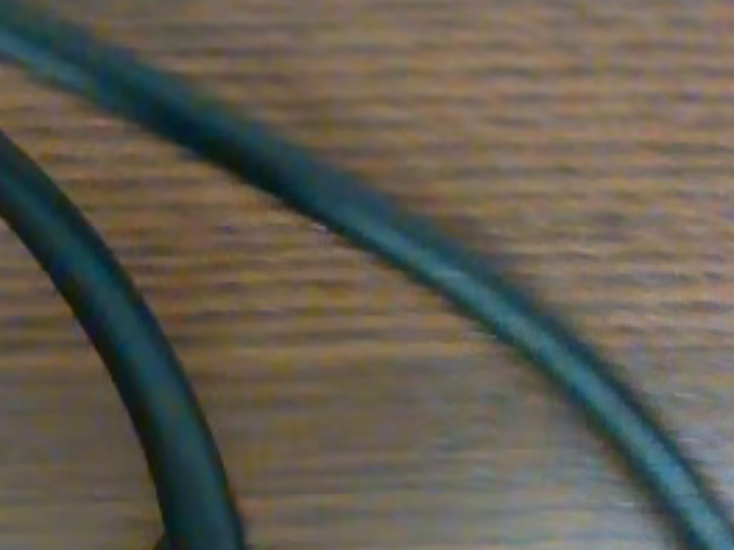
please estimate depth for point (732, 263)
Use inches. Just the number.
4.2

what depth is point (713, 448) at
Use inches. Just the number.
4.2

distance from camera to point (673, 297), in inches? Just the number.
4.2

